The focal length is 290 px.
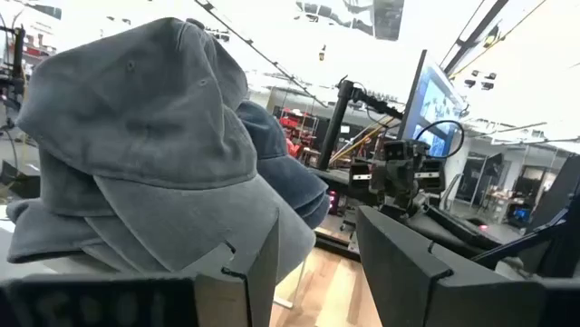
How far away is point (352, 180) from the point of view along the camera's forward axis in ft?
2.09

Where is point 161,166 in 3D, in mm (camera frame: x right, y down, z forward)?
(-90, 1, 200)

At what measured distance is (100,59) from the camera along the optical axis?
0.20 m

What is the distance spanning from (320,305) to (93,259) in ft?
1.16

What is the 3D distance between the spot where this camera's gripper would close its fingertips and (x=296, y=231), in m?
0.13

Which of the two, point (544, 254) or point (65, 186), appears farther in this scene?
point (544, 254)

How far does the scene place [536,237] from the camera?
0.58 meters

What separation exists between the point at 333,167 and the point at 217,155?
3.228 ft

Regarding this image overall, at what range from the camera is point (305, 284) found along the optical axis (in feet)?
1.68

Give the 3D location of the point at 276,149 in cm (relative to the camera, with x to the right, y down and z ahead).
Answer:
(-2.1, -2.2, 38.5)

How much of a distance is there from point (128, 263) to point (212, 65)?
0.17m

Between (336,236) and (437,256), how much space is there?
2.281 feet

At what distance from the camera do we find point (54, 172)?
19.5 centimetres

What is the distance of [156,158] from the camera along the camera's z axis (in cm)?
20.1

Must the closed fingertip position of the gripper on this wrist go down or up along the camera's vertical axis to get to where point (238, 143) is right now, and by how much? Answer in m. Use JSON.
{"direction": "up", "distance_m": 0.036}

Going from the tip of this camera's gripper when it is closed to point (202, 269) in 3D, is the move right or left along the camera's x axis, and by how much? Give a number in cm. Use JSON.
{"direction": "left", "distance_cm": 2.9}

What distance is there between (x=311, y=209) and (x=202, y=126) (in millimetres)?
201

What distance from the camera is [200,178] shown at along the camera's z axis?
208 millimetres

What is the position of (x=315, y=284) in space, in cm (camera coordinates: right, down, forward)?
(4.1, 21.0, 51.9)

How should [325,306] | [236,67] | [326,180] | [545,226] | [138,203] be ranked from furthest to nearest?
[326,180]
[545,226]
[325,306]
[236,67]
[138,203]

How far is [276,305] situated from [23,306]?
1.452 ft

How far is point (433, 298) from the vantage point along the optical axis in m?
0.06

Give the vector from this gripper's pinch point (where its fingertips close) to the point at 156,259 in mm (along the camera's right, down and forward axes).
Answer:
(-99, 42, 81)

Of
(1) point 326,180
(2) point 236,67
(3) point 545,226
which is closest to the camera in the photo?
(2) point 236,67

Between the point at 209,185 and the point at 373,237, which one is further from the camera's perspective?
the point at 209,185

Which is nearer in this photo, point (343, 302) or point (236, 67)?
point (236, 67)

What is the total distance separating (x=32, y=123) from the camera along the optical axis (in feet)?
0.59
